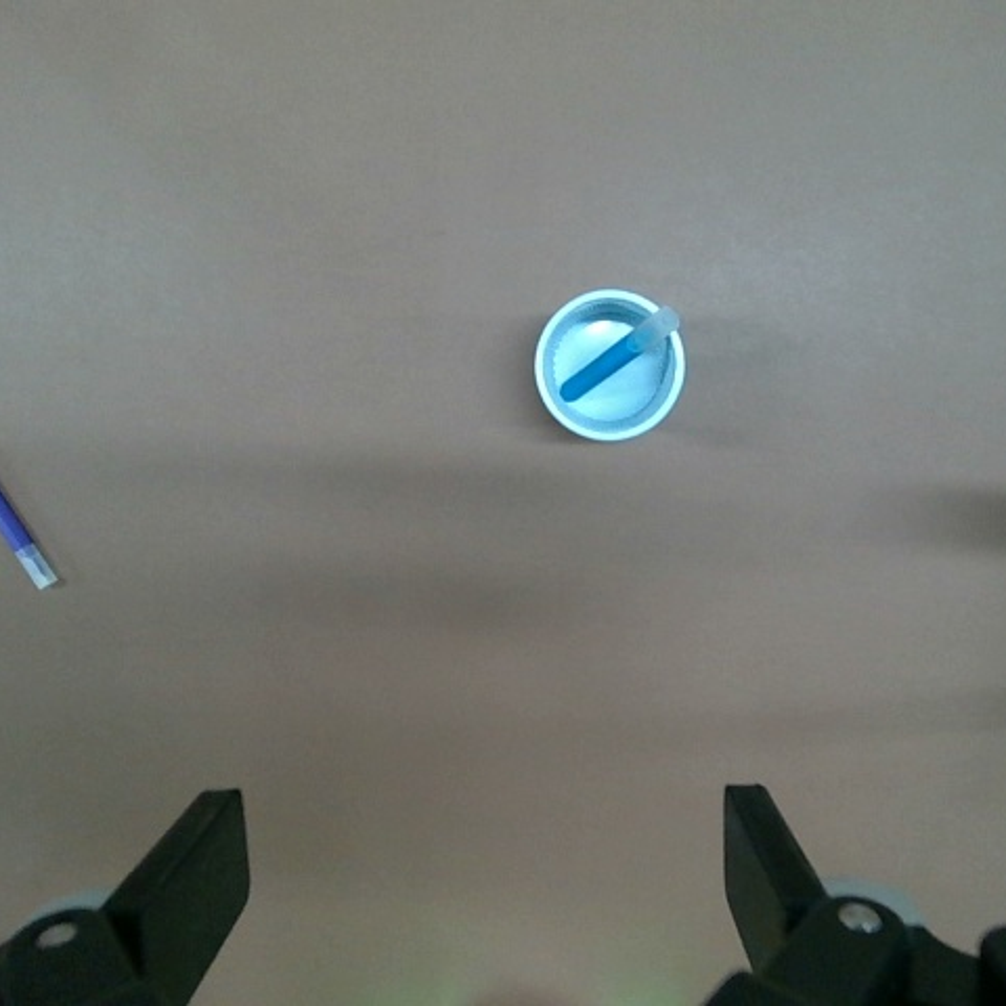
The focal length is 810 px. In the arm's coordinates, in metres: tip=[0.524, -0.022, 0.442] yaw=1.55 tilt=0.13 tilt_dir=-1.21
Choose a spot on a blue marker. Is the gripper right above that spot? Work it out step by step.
Blue marker: at (663, 323)
Spot straight below the gripper: (591, 488)
Error right in the picture ≈ 0.048 m
Error up in the picture ≈ 0.112 m
Picture right, in the arm's axes = (cos(yaw), sin(yaw)) = (cos(1.55), sin(1.55)) = (0.021, 1.000)
Picture up, in the arm's axes = (-sin(yaw), cos(yaw)) = (-1.000, 0.021)
Move = error right × picture right + error up × picture up = 0.048 × (0.021, 1.000) + 0.112 × (-1.000, 0.021) = (-0.111, 0.050) m
New position = tip + move = (0.524, -0.022) + (-0.111, 0.050) = (0.413, 0.028) m
Length of the move = √((-0.111)² + 0.050²) = 0.122 m
Lined up (within 0.02 m)? 0.122 ≥ 0.02, so no
